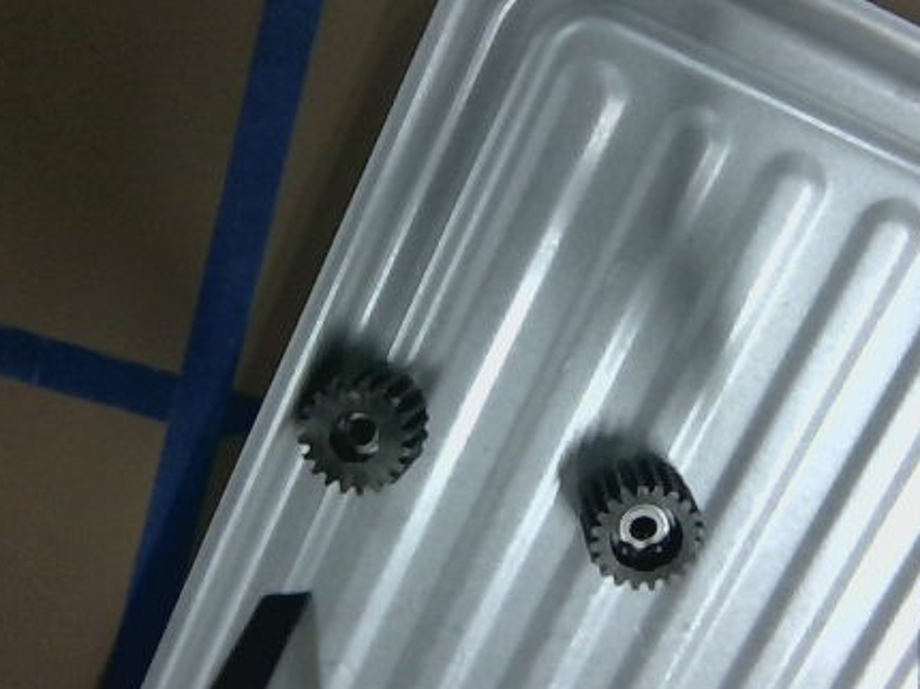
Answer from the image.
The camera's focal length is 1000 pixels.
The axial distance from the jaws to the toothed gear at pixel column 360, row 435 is 0.020 m.
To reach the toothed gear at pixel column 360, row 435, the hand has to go left.
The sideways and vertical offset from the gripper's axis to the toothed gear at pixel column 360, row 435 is 0.044 m left and 0.023 m up.
